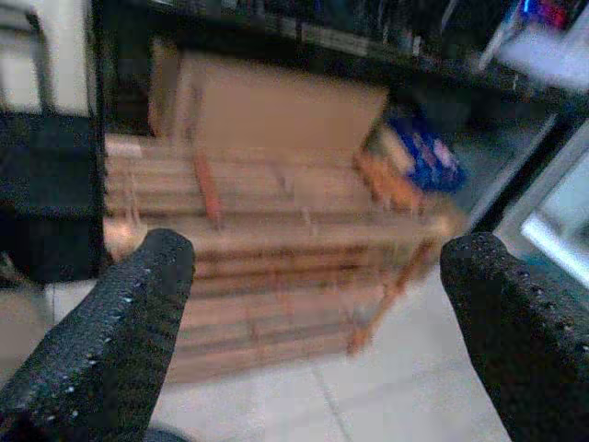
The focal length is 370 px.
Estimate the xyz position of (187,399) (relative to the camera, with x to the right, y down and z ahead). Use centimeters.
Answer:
(-21.1, 35.8, 73.0)

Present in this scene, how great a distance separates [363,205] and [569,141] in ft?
3.210

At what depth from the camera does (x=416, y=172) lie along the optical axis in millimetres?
880

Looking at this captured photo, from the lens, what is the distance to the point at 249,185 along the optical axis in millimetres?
605

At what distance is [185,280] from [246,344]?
0.794 meters

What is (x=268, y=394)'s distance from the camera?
0.780 metres

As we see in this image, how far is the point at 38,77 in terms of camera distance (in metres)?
1.082

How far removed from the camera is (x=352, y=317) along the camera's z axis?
3.181 feet

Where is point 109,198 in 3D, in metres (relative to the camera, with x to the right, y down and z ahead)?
(-0.243, -0.025, 0.487)

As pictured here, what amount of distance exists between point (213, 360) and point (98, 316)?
30.77 inches

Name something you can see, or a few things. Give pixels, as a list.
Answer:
- cardboard box (276, 111)

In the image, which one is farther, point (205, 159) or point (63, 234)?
point (63, 234)

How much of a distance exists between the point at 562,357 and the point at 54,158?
0.992 m

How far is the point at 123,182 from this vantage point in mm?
516

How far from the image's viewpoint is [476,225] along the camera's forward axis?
140.8 centimetres

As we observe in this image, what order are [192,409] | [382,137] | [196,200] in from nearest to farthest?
[196,200] < [192,409] < [382,137]

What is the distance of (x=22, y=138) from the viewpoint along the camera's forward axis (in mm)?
861

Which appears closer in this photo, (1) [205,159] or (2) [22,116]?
(1) [205,159]
